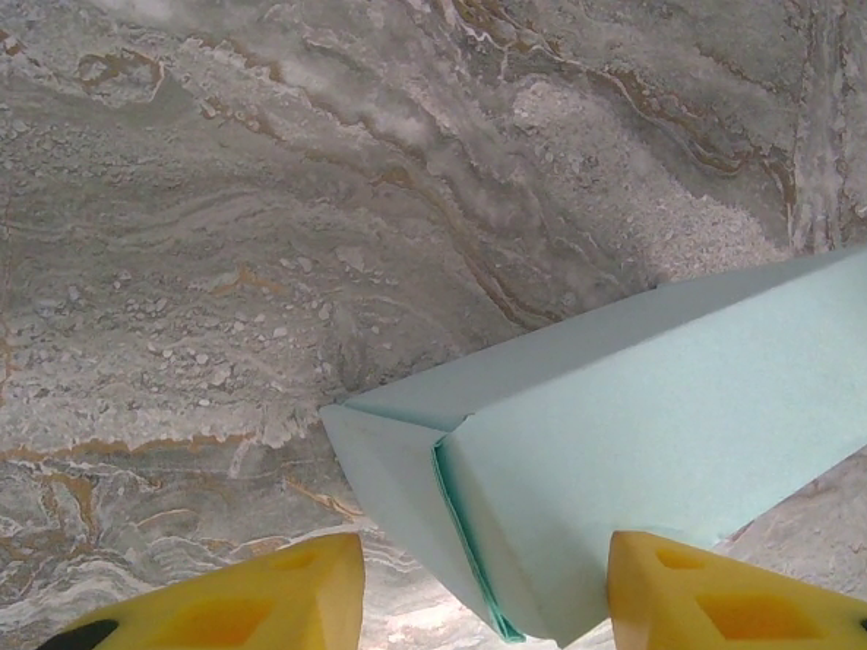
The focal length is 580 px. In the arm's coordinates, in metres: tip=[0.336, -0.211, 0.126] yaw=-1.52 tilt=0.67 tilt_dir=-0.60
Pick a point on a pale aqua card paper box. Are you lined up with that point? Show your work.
Pale aqua card paper box: at (674, 409)
Spot straight below the gripper: (451, 547)
Gap right in the picture ≈ 0.045 m
Gap up in the picture ≈ 0.025 m
Picture right, in the arm's axes = (cos(yaw), sin(yaw)) = (cos(-1.52), sin(-1.52)) = (0.051, -0.999)
Picture up, in the arm's axes = (-sin(yaw), cos(yaw)) = (0.999, 0.051)
Move = gap right × picture right + gap up × picture up = 0.045 × (0.051, -0.999) + 0.025 × (0.999, 0.051) = (0.027, -0.044) m
Goal = tip + move = (0.336, -0.211) + (0.027, -0.044) = (0.363, -0.255) m
Distance to move = √(0.027² + (-0.044)²) = 0.052 m
Lined up (within 0.02 m)? 0.052 ≥ 0.02, so no
